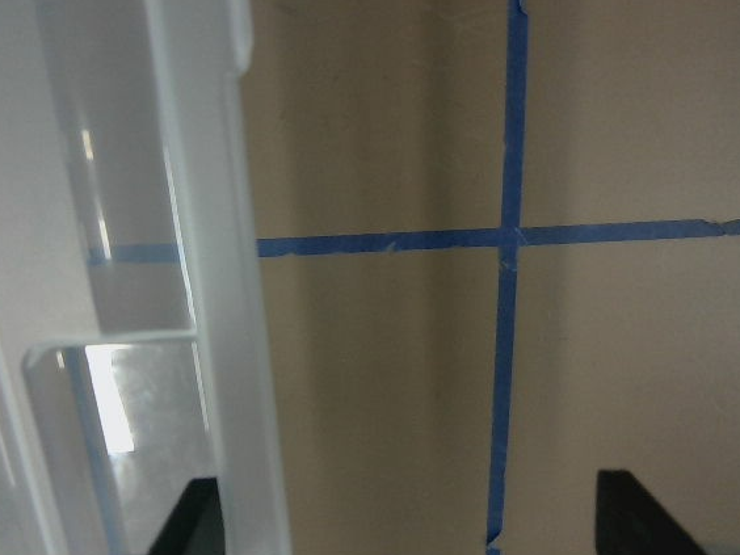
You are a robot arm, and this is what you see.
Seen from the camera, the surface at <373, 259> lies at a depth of 32.2 centimeters.
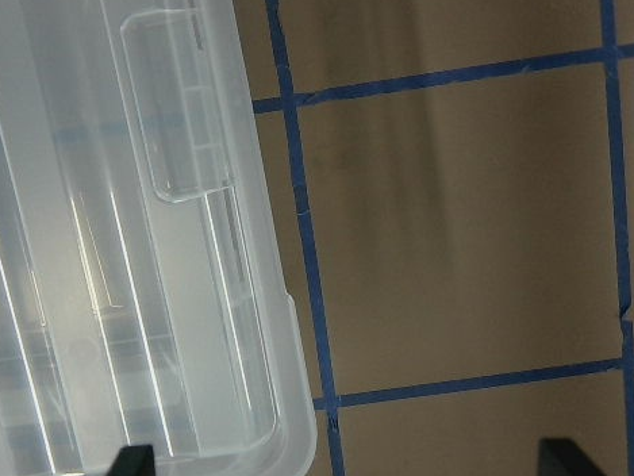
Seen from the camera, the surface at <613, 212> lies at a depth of 48.6 centimeters.
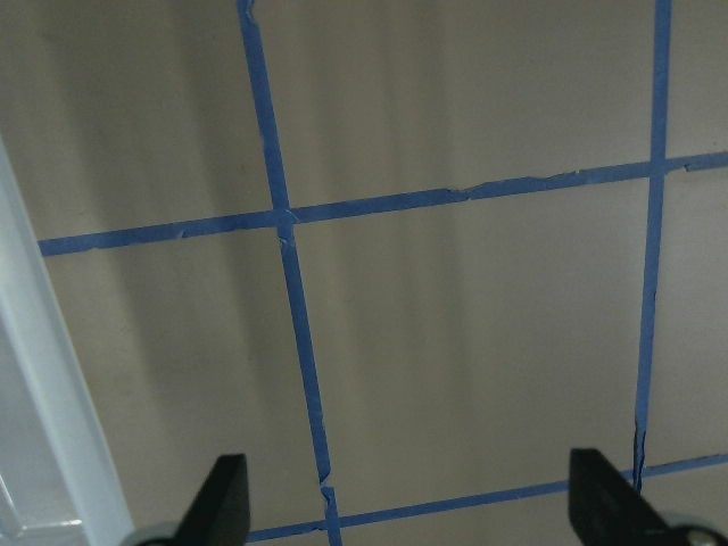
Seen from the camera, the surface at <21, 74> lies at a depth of 28.7 centimeters.
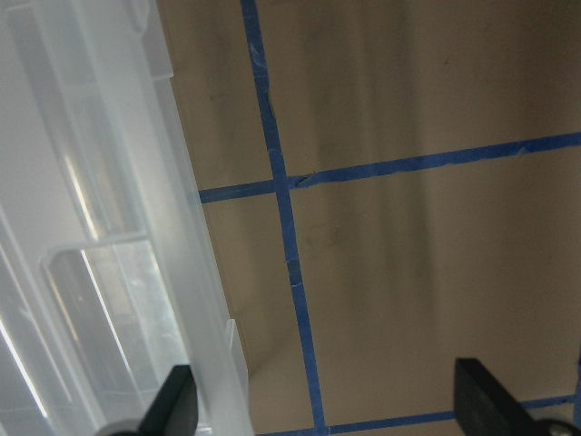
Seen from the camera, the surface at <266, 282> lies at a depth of 34.0 centimeters.
